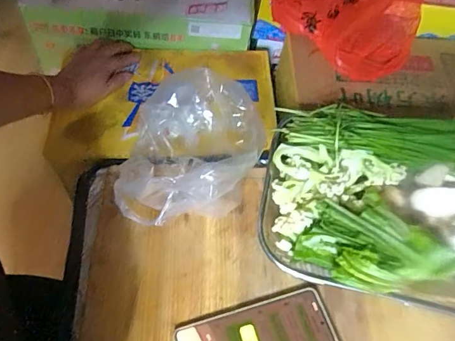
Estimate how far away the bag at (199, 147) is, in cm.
51.5
